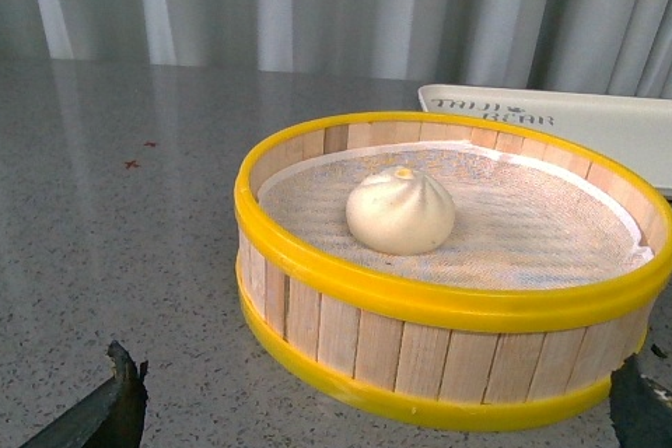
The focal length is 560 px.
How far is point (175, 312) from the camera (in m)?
0.291
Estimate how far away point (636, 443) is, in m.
0.092
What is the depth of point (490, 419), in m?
0.228
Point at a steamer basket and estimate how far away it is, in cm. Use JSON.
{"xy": [412, 352], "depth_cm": 21.5}
